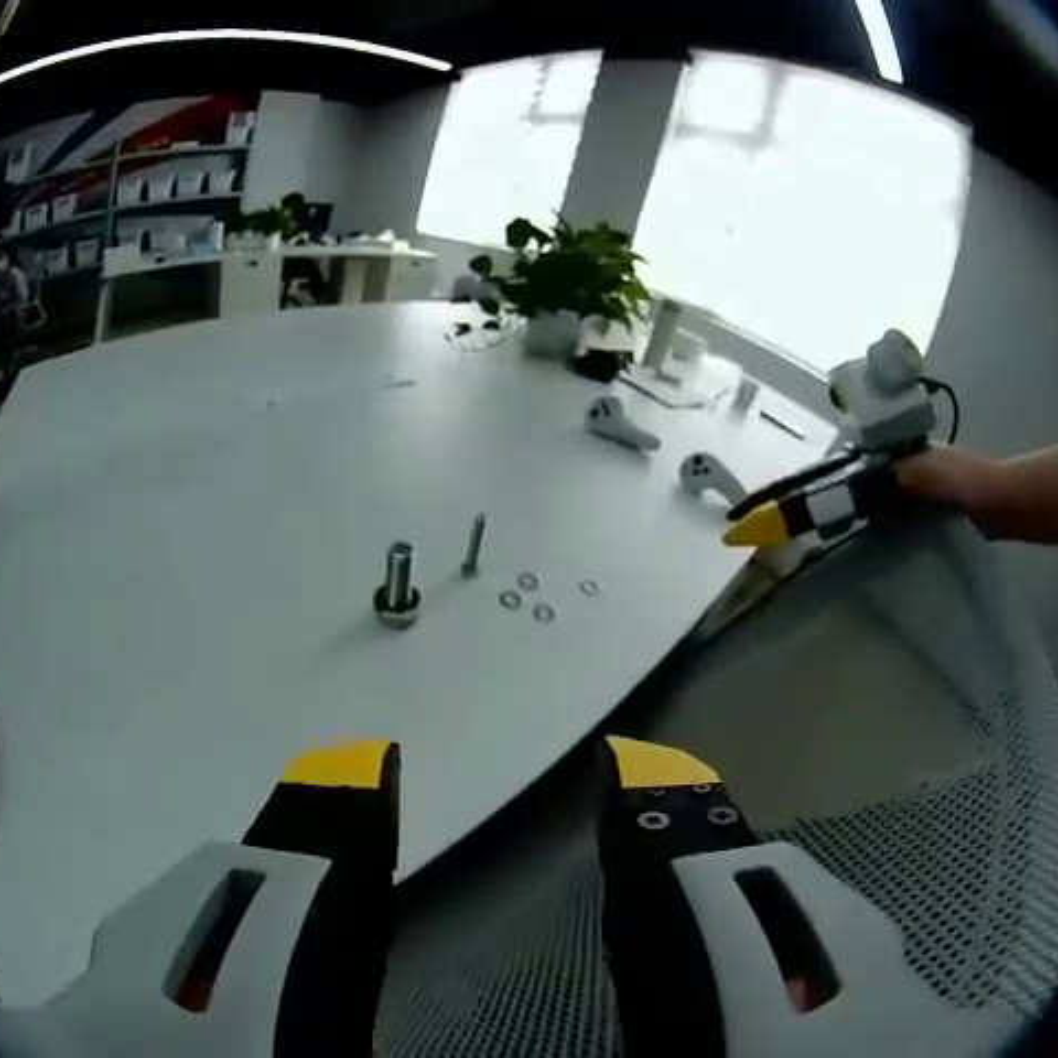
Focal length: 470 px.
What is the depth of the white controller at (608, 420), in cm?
75.6
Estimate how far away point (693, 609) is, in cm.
43.8
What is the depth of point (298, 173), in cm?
371.6
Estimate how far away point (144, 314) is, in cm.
336.4
